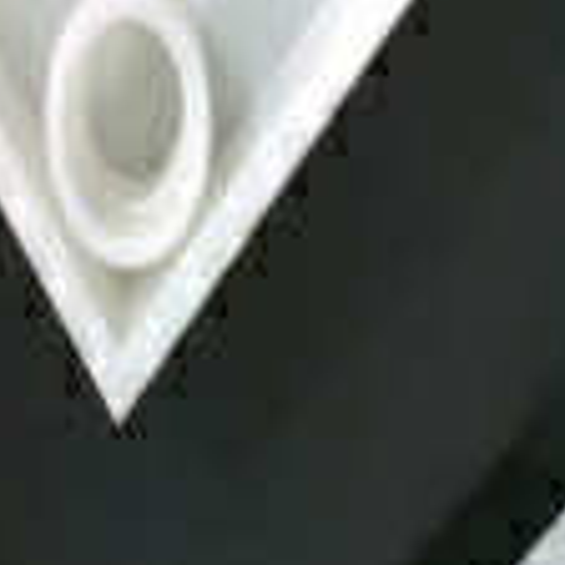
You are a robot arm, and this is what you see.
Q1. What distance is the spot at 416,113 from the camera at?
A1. 7.5 in or so.

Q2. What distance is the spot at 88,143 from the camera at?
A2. 6.8 in or so.

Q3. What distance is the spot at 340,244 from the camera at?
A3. 7.6 in or so.

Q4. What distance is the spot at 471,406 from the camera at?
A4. 8.1 in or so.

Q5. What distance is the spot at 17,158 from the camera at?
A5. 6.0 in or so.

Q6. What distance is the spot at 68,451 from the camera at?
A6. 7.5 in or so.

